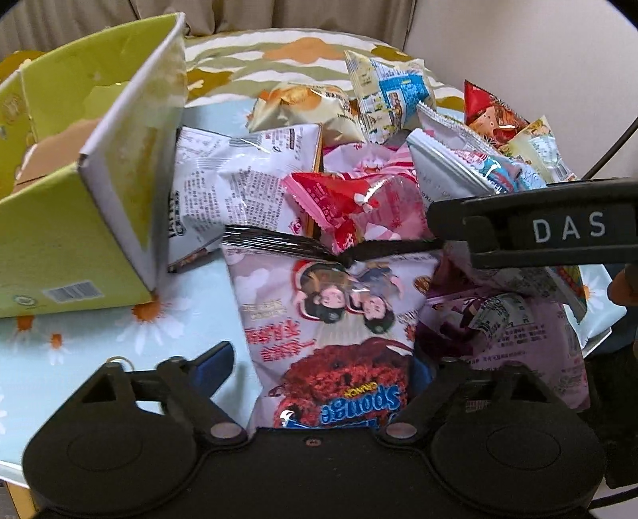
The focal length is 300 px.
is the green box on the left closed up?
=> no, its top is open.
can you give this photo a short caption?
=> gripper reaching for a pile of snack bags
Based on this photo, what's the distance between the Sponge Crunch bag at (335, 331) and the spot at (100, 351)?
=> I get 16.9 cm.
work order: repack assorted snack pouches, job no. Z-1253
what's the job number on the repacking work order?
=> Z-1253
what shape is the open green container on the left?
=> boxy, with flat sides
